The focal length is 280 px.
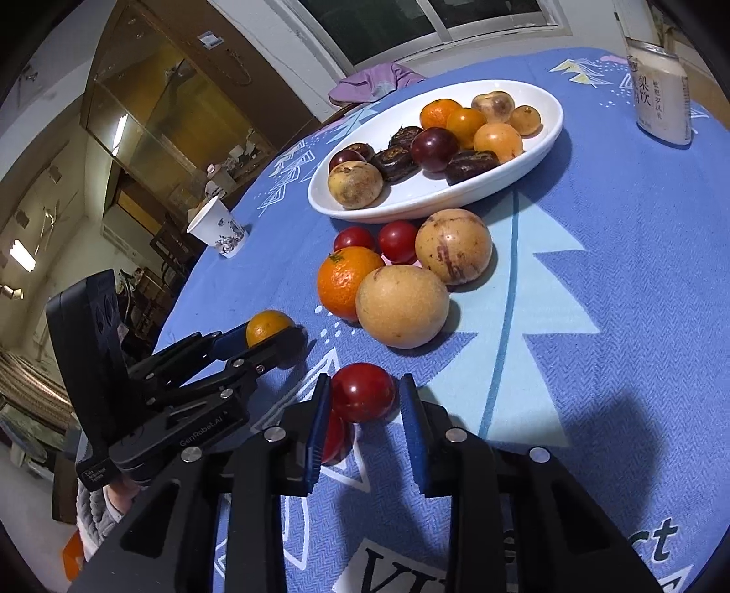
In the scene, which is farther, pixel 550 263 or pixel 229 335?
pixel 229 335

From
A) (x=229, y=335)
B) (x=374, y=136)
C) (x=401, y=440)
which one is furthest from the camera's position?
(x=374, y=136)

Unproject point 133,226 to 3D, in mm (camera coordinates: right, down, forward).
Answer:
(-3617, -1308, 3087)

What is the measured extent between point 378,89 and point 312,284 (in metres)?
1.01

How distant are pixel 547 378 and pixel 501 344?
1.15 inches

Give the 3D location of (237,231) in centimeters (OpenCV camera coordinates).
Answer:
(-19.7, -12.3, 38.7)

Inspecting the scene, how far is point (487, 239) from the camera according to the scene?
13.4 centimetres

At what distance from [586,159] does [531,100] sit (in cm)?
8.9

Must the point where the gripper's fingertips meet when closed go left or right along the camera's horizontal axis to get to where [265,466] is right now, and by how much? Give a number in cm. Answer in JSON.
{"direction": "left", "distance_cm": 2.7}

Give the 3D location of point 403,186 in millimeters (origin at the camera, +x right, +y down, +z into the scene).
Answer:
(31, -107, 223)

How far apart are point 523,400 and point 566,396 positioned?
0.02m

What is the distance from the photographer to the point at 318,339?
0.19 metres

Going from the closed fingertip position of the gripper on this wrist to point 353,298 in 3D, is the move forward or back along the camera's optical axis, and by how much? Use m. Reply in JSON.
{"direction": "forward", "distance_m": 0.025}

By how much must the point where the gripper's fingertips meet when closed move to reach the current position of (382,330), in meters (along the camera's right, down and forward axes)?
(0.006, -0.028, 0.004)

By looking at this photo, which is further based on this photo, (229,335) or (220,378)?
(229,335)

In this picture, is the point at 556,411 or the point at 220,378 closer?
the point at 556,411

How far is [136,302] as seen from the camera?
8.377 ft

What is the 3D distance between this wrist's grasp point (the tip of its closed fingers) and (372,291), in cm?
4.6

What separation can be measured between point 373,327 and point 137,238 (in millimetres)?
4880

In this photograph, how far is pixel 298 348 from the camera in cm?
17.8

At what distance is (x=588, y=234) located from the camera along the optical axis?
0.12 m

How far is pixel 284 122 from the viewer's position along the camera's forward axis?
1095mm

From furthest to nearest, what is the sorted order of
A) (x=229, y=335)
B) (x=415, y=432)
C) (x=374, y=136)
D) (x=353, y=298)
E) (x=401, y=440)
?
(x=374, y=136)
(x=229, y=335)
(x=353, y=298)
(x=401, y=440)
(x=415, y=432)

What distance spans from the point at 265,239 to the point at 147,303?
3.52 metres

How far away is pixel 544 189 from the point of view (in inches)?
6.00

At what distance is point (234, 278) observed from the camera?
1.111ft

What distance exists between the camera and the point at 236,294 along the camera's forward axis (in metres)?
0.31
